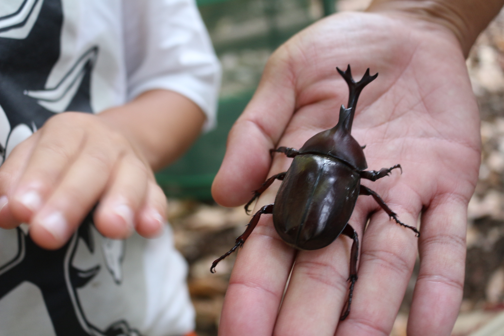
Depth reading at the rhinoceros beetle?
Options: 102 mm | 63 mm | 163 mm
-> 163 mm
